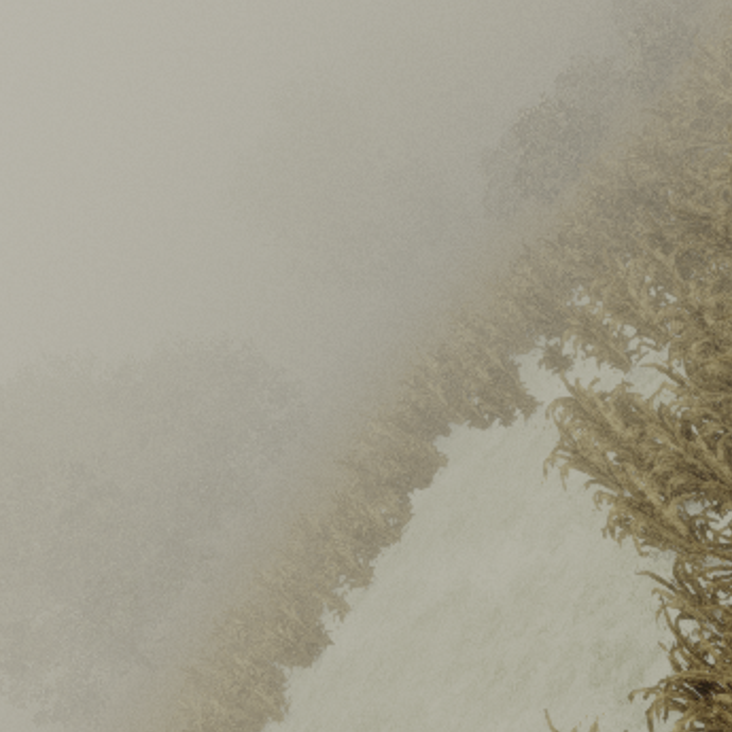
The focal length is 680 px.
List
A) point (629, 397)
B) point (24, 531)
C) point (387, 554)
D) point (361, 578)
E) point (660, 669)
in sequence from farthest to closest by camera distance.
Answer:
point (24, 531) → point (387, 554) → point (361, 578) → point (629, 397) → point (660, 669)

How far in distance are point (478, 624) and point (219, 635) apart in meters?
9.54

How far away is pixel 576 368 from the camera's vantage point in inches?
634

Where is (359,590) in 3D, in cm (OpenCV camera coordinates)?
(-17, 593, 1731)

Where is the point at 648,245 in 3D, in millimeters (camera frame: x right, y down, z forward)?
(5124, -2078, 14425)

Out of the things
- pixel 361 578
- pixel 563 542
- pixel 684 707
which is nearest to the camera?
pixel 684 707

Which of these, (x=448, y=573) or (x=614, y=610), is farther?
(x=448, y=573)

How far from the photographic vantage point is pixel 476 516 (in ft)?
50.6

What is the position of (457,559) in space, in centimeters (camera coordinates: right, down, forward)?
(192, 420, 1461)

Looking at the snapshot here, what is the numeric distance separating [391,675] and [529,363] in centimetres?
979

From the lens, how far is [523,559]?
40.6ft

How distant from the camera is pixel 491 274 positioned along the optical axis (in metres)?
31.2

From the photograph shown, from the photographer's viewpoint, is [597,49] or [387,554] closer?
[387,554]

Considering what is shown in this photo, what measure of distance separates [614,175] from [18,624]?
26091mm

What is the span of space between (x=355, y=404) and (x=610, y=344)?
2496 centimetres

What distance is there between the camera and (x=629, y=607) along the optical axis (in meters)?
9.13

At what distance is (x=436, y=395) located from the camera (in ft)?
64.7

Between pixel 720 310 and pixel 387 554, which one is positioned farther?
pixel 387 554

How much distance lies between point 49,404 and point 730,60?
29.9 metres
